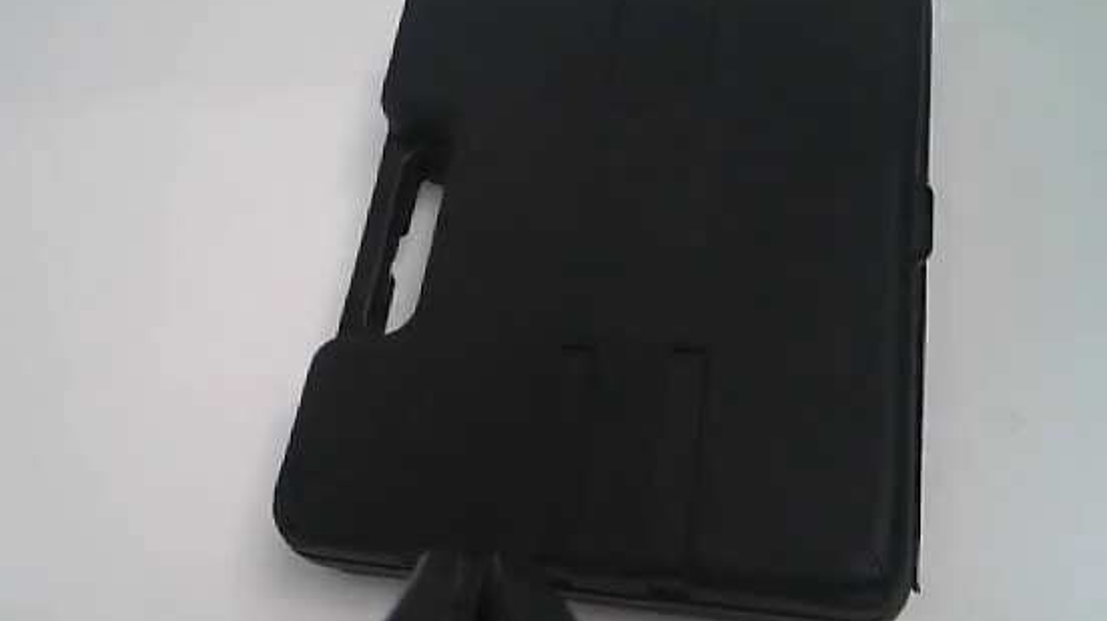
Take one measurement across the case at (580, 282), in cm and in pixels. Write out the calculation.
Physical size: about 21.8 cm
Edges: (355, 273), (922, 297)
Size in the image = sqrt((922 - 355)^2 + (297 - 273)^2) = 568 px
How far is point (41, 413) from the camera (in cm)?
49.2
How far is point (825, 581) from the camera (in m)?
0.295
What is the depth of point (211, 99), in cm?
54.5
